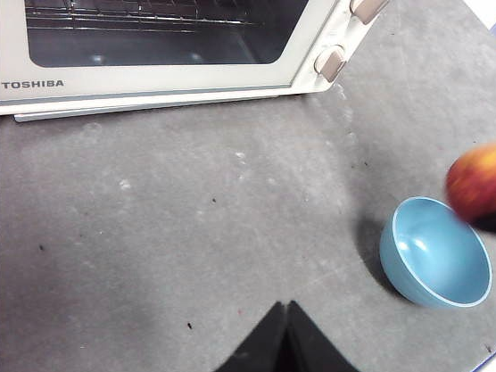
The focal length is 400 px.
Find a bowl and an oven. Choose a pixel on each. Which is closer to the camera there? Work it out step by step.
Bowl: at (434, 256), depth ≈ 46.7 cm
Oven: at (72, 57), depth ≈ 30.6 cm
Compare the depths: 30.6 < 46.7
Closer to the camera: oven
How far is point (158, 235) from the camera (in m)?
0.351
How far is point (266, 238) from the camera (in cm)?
39.6
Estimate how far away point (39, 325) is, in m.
0.280
